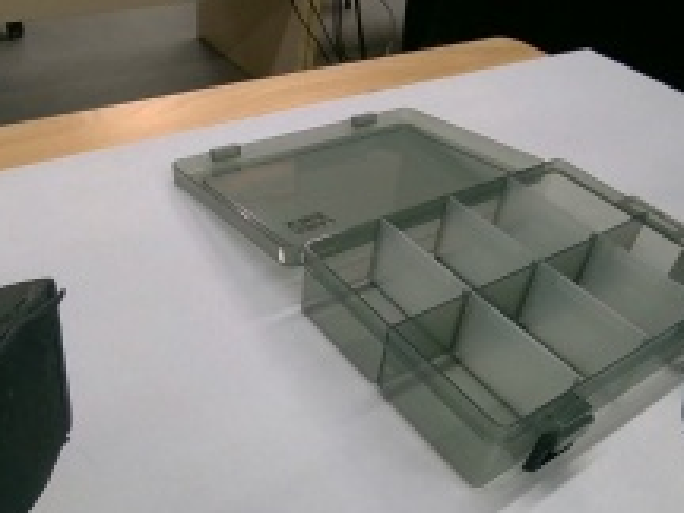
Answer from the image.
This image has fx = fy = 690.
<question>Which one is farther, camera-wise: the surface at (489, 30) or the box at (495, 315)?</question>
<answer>surface at (489, 30)</answer>
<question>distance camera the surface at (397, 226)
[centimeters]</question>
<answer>36.7</answer>
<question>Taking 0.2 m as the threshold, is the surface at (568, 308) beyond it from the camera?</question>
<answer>yes</answer>
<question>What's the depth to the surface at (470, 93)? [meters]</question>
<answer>0.600</answer>
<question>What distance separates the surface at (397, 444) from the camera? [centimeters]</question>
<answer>29.2</answer>
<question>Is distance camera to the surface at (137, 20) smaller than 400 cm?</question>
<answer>yes</answer>
